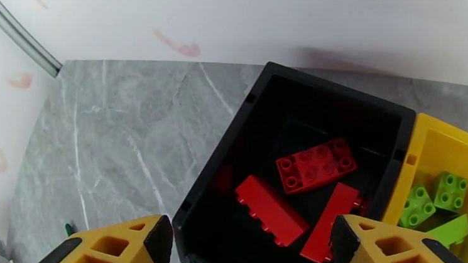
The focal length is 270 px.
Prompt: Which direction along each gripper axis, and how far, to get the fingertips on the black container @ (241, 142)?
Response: Left: 0.008 meters; down: 0.032 meters; forward: 0.099 meters.

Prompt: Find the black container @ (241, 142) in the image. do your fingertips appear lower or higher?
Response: Lower.

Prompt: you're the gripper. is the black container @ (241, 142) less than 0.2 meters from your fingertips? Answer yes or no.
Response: Yes.

